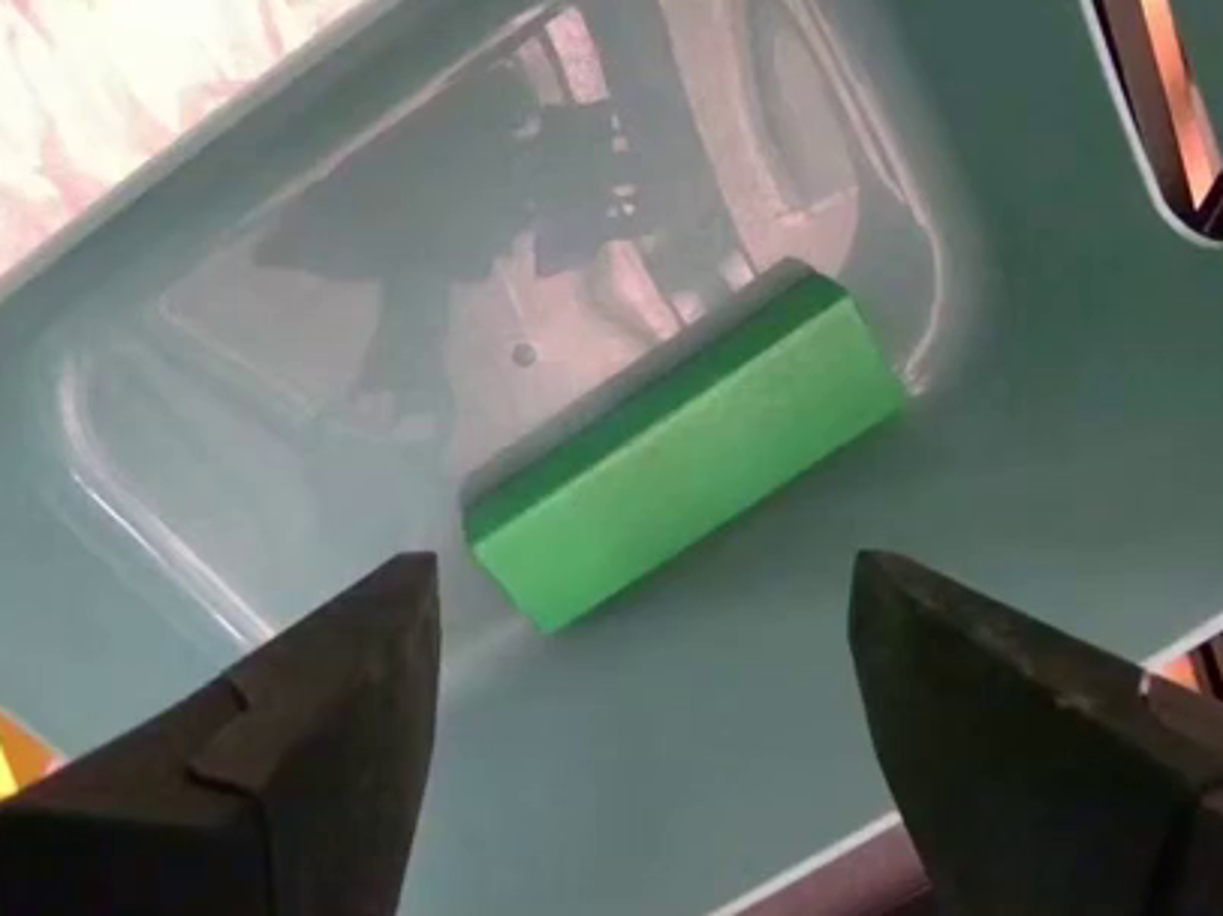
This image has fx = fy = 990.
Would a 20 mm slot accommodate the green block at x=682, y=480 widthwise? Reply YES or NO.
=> NO
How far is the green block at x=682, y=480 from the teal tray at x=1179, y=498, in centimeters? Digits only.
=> 8.6
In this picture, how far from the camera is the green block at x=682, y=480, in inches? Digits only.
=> 8.0
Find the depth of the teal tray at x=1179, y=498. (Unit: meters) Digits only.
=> 0.154
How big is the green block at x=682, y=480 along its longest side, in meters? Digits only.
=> 0.091
